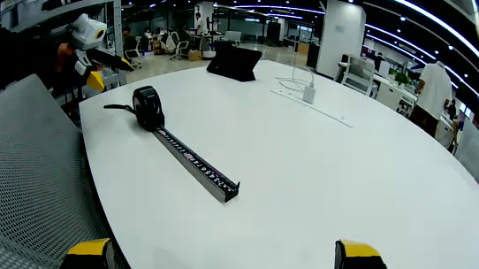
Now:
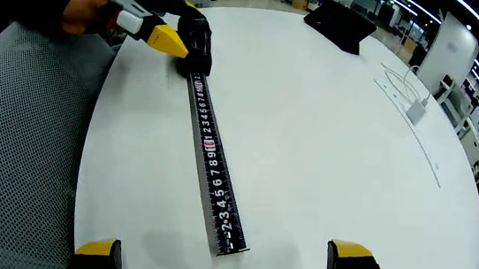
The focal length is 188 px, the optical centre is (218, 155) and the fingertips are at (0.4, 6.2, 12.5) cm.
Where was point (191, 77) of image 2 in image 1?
[155, 129]
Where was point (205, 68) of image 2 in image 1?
[161, 121]
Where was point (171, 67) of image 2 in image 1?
[134, 127]
